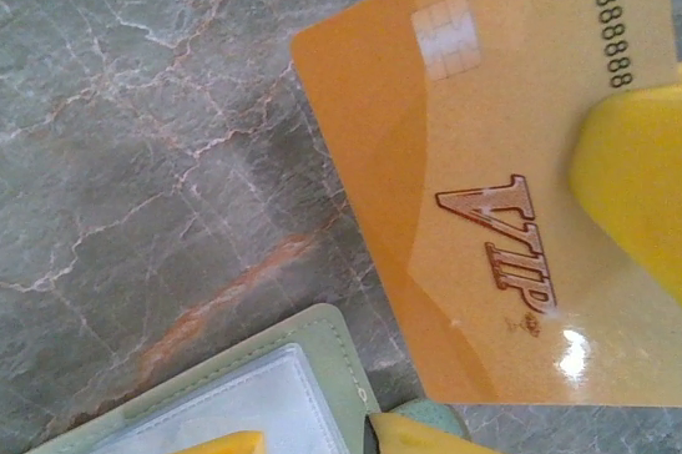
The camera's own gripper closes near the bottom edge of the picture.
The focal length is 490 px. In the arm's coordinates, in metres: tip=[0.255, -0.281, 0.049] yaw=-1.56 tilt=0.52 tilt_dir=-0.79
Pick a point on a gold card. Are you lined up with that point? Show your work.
Gold card: pixel (454, 84)
Going straight down, the gripper lands at: (263, 382)
Offset right in the image ≈ 0.019 m
Offset up in the image ≈ 0.063 m
Image right, in the arm's axes = (cos(yaw), sin(yaw)) = (cos(-1.56), sin(-1.56)) = (0.011, -1.000)
Image up, in the arm's axes = (-sin(yaw), cos(yaw)) = (1.000, 0.011)
Move = offset right · image right + offset up · image up = 0.019 · (0.011, -1.000) + 0.063 · (1.000, 0.011) = (0.063, -0.018) m
New position = tip + move = (0.255, -0.281) + (0.063, -0.018) = (0.318, -0.299) m
Distance to move = √(0.063² + (-0.018)²) = 0.066 m
Lined up (within 0.02 m)? 0.066 ≥ 0.02, so no
